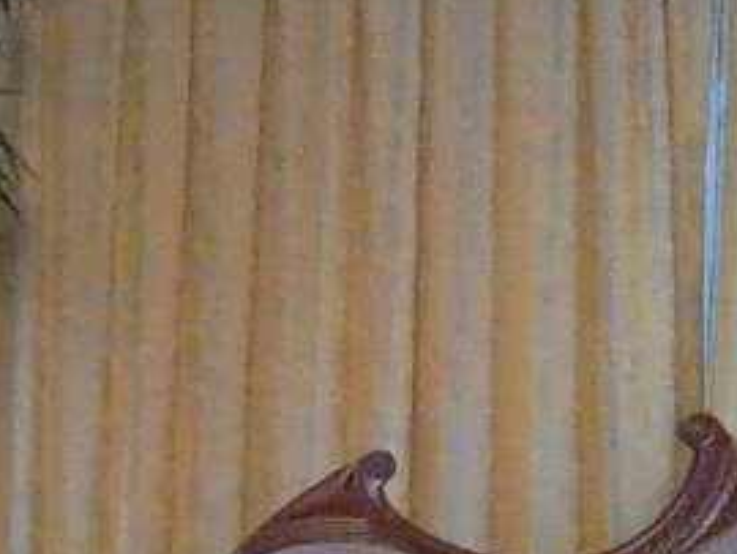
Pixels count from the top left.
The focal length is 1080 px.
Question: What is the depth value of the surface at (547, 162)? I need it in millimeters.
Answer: 2470

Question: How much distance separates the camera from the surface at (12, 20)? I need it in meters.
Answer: 2.532

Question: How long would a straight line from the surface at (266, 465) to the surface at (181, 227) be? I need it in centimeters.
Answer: 58.2

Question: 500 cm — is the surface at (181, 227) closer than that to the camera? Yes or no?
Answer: Yes

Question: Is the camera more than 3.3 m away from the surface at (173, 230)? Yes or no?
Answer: No

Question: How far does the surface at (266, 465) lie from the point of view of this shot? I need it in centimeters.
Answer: 242.1

